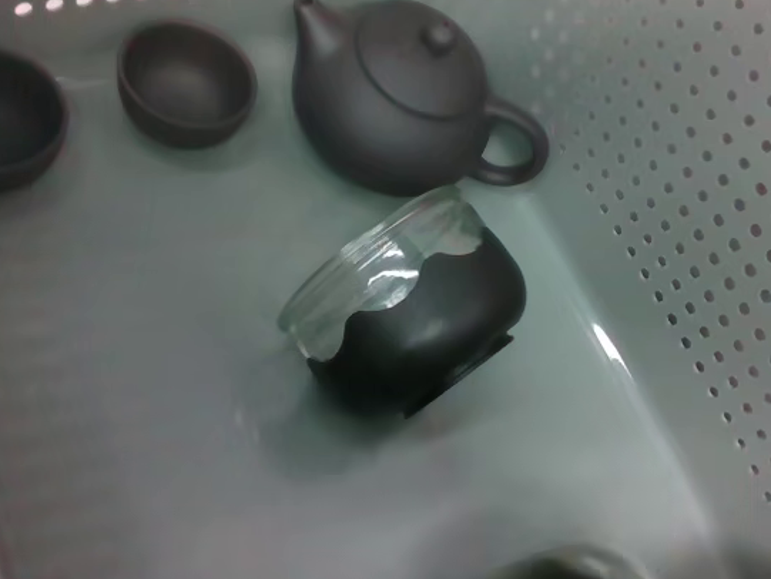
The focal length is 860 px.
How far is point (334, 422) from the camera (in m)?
0.296
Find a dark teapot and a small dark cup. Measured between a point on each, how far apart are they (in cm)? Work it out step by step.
Dark teapot: pixel (396, 107), depth ≈ 30.9 cm
Small dark cup: pixel (187, 80), depth ≈ 31.6 cm
Gap in the image plane ≈ 7.7 cm
Depth gap = 31.6 - 30.9 = 0.7 cm
Total distance = √(gap in the image plane² + depth gap²) = √(7.7² + 0.7²) = 7.7 cm
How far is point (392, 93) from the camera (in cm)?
30.9
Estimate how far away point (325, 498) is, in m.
0.282
